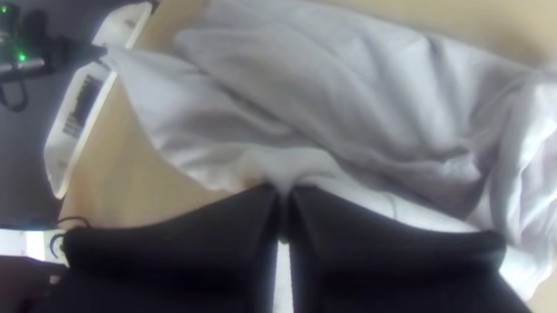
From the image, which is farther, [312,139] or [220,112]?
[220,112]

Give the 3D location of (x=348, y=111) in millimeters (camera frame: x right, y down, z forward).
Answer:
(69, -44, 300)

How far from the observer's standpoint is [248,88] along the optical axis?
0.376 meters

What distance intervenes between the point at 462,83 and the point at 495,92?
0.034m

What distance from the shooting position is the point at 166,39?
57.6cm

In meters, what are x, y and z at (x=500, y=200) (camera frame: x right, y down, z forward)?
(0.163, 0.040, 0.189)

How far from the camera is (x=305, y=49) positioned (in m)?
0.340

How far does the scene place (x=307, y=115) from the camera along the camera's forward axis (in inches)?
12.98

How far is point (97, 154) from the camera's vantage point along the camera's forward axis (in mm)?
589

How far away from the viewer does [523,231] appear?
0.615 ft

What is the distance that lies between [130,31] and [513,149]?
108.9 centimetres

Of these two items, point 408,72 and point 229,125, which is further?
point 229,125

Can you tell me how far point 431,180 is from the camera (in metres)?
0.239

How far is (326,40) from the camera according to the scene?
13.49 inches

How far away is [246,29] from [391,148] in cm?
26.5

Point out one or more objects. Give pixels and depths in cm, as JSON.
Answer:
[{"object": "rumpled grey t-shirt", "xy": [366, 88], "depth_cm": 29.1}]

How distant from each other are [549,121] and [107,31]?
1.168m
